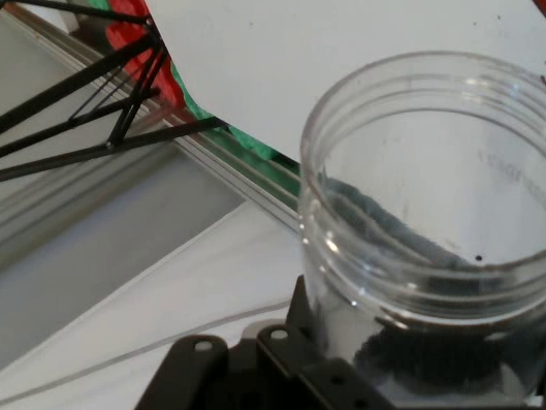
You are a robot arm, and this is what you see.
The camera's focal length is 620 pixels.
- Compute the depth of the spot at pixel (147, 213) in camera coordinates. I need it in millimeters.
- approx. 1048 mm
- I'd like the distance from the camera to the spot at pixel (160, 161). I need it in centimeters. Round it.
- approx. 116 cm
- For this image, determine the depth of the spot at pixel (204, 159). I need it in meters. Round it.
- approx. 1.04 m
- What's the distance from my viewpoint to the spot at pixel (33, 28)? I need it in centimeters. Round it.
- approx. 190 cm
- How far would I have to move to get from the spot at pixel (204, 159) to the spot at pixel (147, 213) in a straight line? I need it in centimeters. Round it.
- approx. 13 cm
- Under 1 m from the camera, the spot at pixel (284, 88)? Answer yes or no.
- yes
